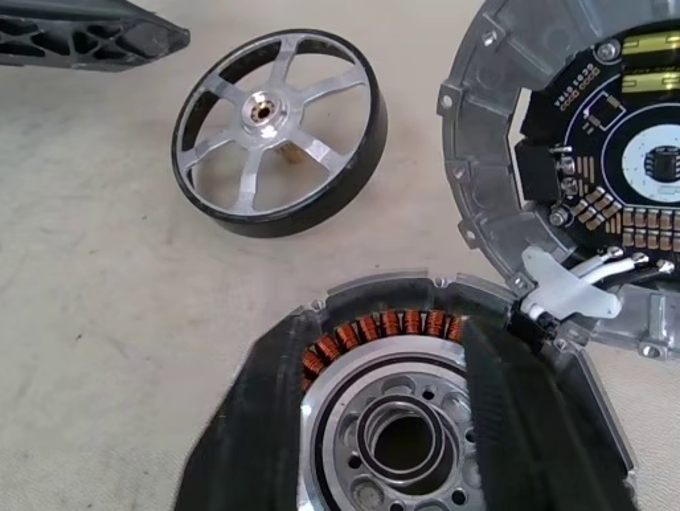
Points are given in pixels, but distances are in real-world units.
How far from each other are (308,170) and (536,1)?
12.7 centimetres

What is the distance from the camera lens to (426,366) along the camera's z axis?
12.9 centimetres

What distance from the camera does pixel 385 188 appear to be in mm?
199

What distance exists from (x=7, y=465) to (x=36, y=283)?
0.215ft

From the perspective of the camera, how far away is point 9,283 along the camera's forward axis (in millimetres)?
189

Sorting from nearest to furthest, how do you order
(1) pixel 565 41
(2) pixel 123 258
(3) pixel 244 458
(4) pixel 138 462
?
(3) pixel 244 458 → (1) pixel 565 41 → (4) pixel 138 462 → (2) pixel 123 258

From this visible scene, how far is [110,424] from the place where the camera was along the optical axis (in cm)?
15.4

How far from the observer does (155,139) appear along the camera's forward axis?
0.229 metres

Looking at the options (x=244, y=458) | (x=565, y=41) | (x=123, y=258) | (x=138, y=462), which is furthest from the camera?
(x=123, y=258)

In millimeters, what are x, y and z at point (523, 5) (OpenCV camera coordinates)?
(33, -45, 93)

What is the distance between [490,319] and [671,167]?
58 mm

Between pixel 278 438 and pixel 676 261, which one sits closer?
pixel 278 438

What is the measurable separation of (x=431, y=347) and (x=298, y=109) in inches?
3.80

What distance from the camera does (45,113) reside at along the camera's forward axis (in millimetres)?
250

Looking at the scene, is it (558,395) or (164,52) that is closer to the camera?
(558,395)

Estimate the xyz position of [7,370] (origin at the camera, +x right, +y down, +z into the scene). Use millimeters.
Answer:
(-110, 38, 168)

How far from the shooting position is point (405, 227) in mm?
187

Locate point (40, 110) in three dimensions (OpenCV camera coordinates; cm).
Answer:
(-14.8, -7.2, 25.2)

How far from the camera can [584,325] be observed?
120 mm

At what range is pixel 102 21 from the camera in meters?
0.164

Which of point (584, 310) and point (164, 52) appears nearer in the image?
point (584, 310)

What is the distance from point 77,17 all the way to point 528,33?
5.56 inches

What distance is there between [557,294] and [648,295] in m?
0.018
